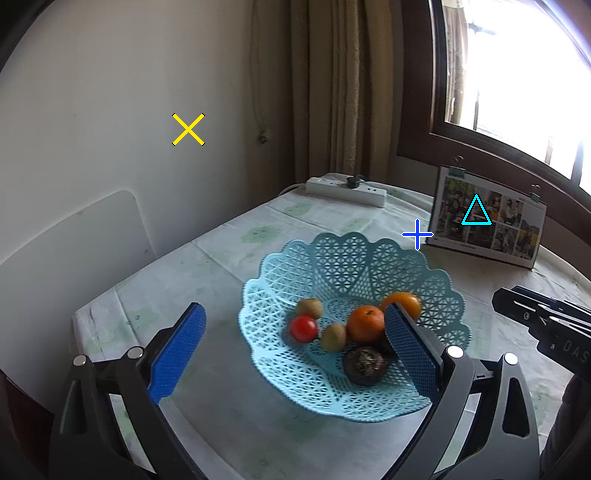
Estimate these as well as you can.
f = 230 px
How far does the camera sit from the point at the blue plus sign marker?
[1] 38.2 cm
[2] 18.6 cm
[1] 38.2 cm
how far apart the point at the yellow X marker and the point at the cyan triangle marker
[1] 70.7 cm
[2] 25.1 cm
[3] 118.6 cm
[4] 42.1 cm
[1] 70.7 cm
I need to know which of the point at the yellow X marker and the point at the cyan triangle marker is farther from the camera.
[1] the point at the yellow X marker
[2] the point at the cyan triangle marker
[1] the point at the yellow X marker
